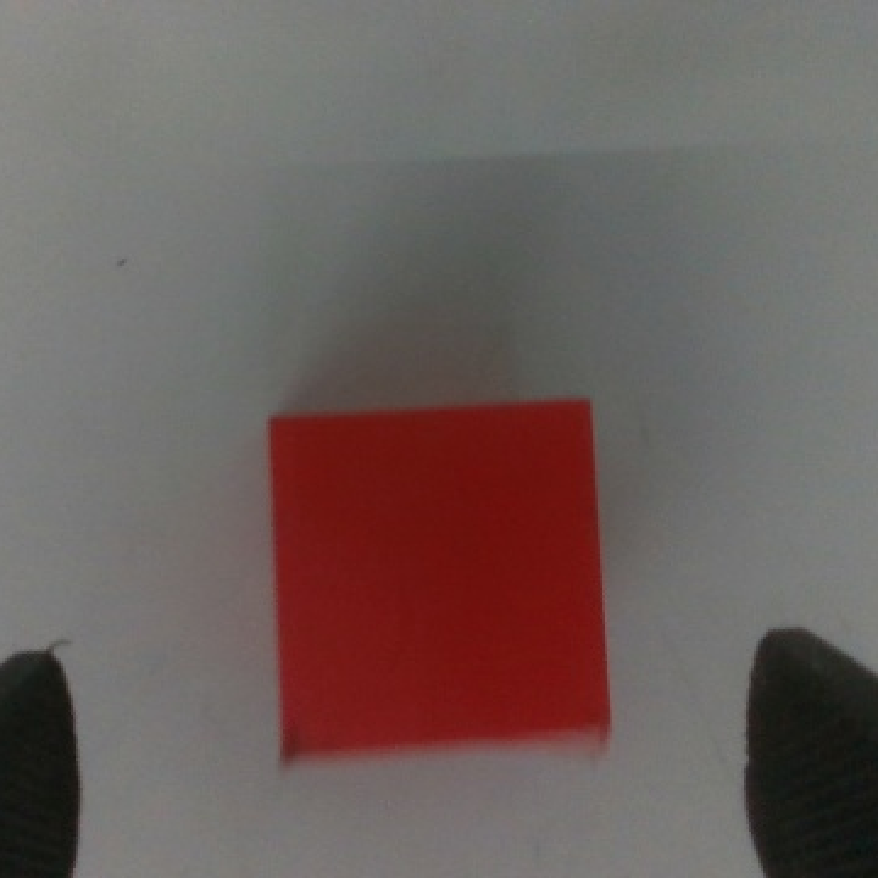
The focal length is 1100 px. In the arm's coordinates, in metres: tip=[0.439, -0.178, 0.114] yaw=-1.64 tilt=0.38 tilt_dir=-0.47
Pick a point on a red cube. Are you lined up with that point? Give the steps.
Red cube: at (437, 498)
Spot straight below the gripper: (359, 648)
Offset right in the image ≈ 0.012 m
Offset up in the image ≈ 0.021 m
Image right, in the arm's axes = (cos(yaw), sin(yaw)) = (cos(-1.64), sin(-1.64)) = (-0.069, -0.998)
Image up, in the arm's axes = (-sin(yaw), cos(yaw)) = (0.998, -0.069)
Move = offset right × image right + offset up × image up = 0.012 × (-0.069, -0.998) + 0.021 × (0.998, -0.069) = (0.020, -0.013) m
Goal = tip + move = (0.439, -0.178) + (0.020, -0.013) = (0.459, -0.191) m
Distance to move = √(0.020² + (-0.013)²) = 0.024 m
Lined up (within 0.02 m)? 0.024 ≥ 0.02, so no
